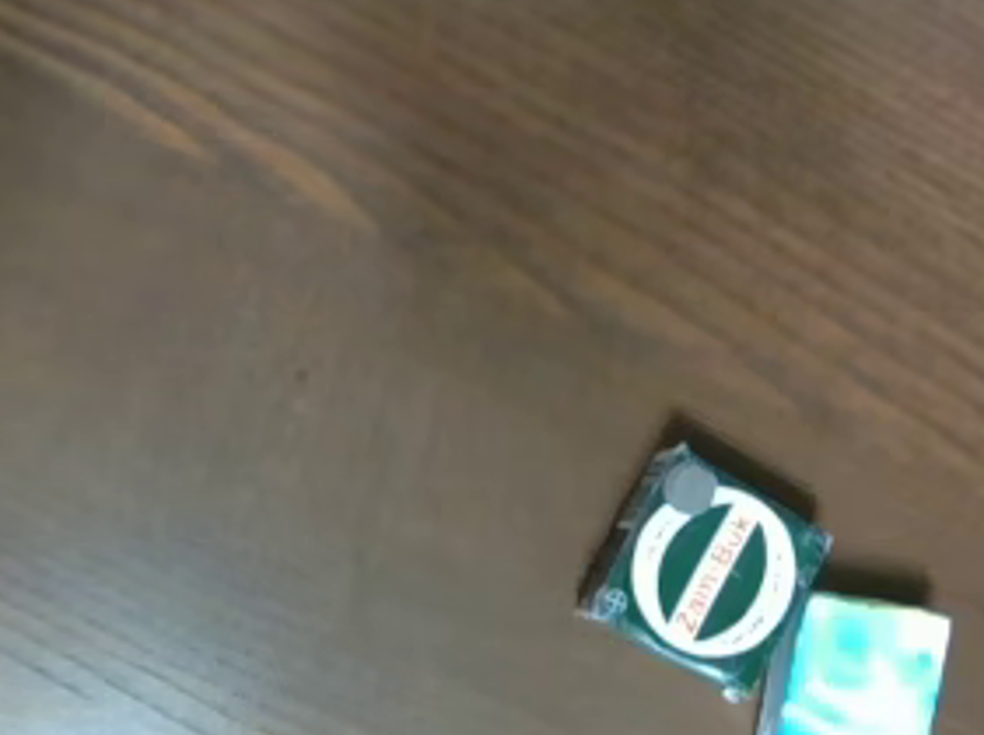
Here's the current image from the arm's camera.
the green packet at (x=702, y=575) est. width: 6.6 cm
